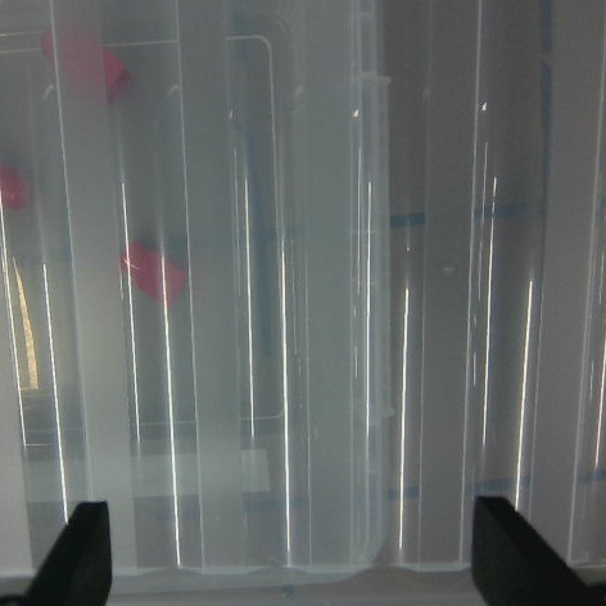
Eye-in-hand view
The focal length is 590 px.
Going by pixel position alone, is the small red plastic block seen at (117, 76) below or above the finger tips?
above

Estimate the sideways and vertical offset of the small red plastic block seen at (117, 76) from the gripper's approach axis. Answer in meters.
left 0.077 m and up 0.157 m

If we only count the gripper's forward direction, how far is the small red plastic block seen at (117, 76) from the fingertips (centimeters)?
roughly 15.5 cm

